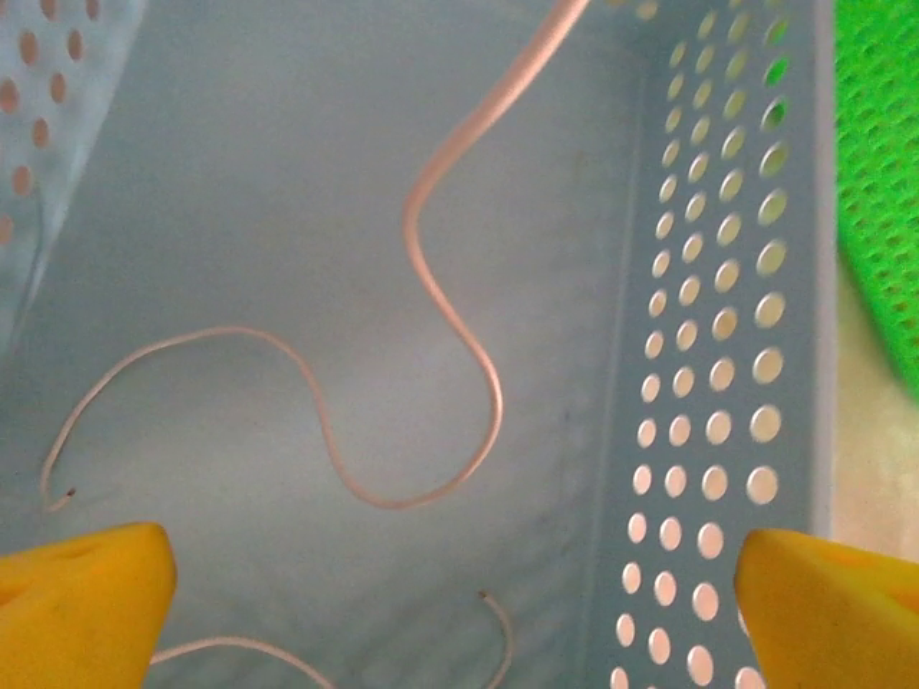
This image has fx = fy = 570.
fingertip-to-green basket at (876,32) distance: 22.9 cm.
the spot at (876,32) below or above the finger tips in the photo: Above.
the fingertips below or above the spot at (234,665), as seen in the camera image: Above.
